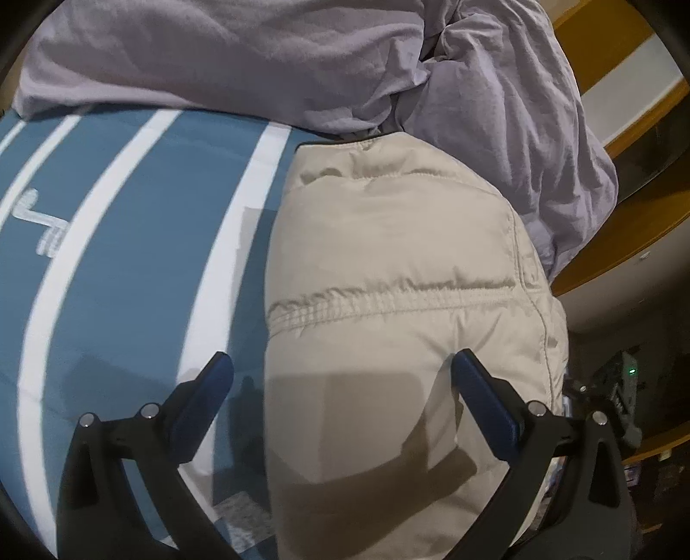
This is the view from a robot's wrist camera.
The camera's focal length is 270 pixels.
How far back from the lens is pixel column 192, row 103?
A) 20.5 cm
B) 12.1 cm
A
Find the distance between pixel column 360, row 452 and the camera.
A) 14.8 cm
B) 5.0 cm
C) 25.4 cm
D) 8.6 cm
D
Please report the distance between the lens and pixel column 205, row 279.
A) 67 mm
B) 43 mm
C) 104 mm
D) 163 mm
D
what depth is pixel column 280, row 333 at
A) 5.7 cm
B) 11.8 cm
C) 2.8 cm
B
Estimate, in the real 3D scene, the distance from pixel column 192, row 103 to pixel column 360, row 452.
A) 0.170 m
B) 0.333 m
B
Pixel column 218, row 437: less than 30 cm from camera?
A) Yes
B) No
A
